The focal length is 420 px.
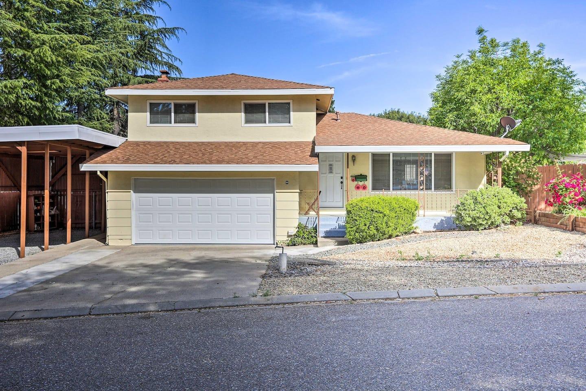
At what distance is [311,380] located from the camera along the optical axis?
3.52 meters

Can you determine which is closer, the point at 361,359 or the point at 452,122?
the point at 361,359

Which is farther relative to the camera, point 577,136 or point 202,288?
point 577,136

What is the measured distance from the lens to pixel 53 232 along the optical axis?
603 inches

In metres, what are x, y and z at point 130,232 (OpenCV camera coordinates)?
(-5.01, 1.13, 12.92)

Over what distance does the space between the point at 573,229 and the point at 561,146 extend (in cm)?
918

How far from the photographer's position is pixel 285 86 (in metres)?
14.0

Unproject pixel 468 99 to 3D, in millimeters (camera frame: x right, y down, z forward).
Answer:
(8673, -4713, 20719)

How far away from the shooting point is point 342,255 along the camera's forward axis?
9922mm

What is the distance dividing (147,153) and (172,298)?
7.74 metres

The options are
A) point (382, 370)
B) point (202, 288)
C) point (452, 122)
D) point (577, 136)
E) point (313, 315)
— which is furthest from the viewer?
point (452, 122)

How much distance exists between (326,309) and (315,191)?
8591 mm

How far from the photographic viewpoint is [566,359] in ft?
12.5

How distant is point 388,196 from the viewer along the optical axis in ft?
43.2

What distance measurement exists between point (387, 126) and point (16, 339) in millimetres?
13932

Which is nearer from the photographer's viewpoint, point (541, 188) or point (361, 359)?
point (361, 359)

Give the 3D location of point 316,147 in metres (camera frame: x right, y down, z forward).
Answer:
(0.72, -1.49, 12.95)

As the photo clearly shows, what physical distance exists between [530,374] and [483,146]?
10.8 metres

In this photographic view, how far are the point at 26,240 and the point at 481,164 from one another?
50.4 feet

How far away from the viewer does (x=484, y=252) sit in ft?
30.7

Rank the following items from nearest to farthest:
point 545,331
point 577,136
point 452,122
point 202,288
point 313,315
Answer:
point 545,331 < point 313,315 < point 202,288 < point 577,136 < point 452,122

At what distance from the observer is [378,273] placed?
768 cm

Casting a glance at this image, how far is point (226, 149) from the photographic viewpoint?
13453 mm
